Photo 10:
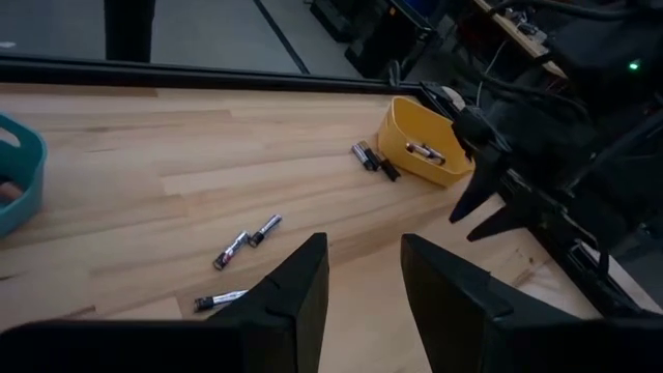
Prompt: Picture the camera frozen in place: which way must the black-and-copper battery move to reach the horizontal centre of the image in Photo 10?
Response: Right.

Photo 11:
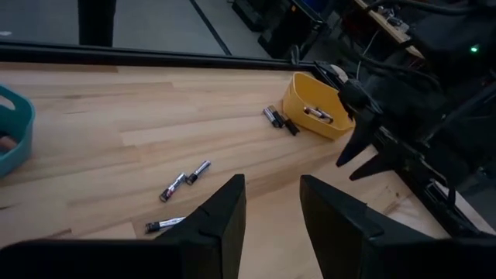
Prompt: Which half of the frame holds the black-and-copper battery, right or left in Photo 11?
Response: Left.

